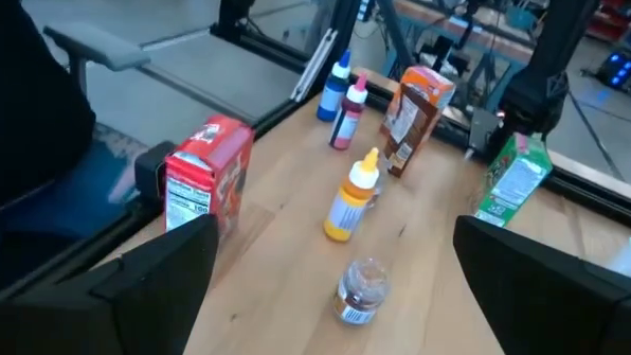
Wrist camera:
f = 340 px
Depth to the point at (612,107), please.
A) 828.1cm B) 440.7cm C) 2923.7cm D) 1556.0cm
B)
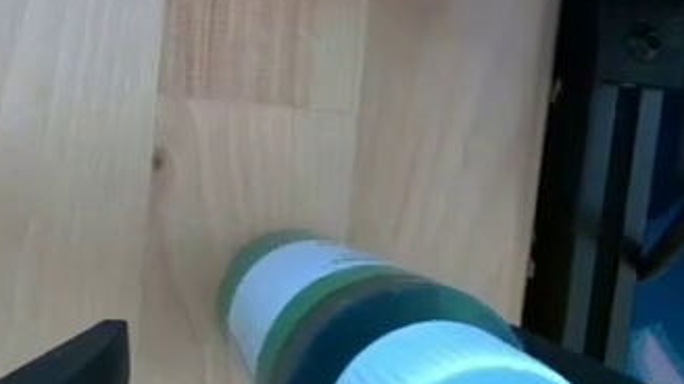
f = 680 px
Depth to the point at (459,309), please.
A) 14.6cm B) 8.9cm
B)
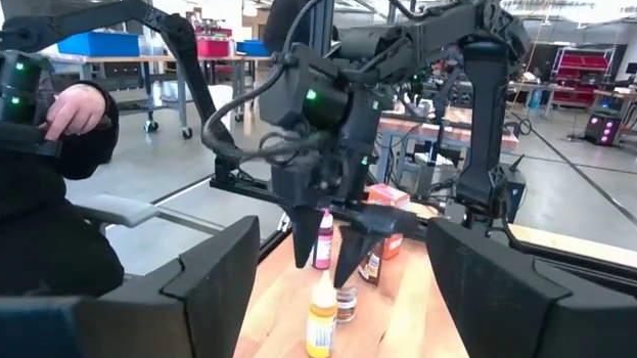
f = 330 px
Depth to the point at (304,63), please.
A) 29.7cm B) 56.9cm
A)
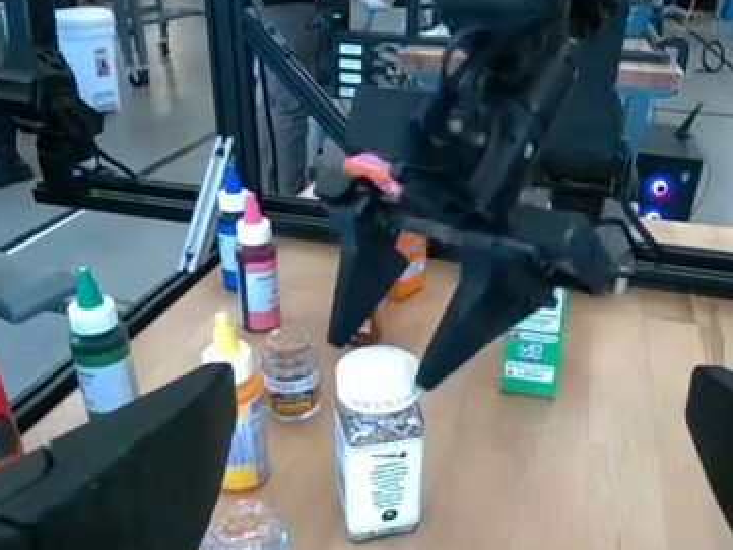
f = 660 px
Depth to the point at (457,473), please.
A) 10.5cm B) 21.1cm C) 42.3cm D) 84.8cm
C)
